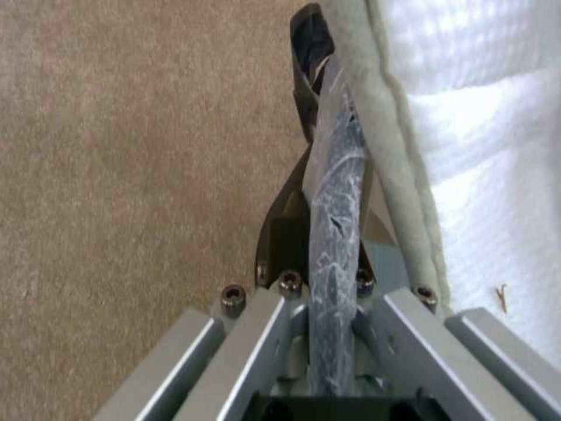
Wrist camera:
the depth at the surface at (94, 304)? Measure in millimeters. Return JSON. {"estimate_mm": 360}
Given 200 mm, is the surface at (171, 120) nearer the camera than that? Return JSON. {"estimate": false}
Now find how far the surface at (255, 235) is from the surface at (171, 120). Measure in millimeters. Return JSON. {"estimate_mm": 195}
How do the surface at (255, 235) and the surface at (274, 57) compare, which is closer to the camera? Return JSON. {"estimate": "surface at (255, 235)"}
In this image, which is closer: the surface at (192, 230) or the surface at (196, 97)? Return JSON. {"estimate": "surface at (192, 230)"}
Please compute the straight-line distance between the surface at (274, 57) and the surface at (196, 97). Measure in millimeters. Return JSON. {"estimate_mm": 160}
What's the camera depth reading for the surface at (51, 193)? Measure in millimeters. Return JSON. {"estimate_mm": 384}
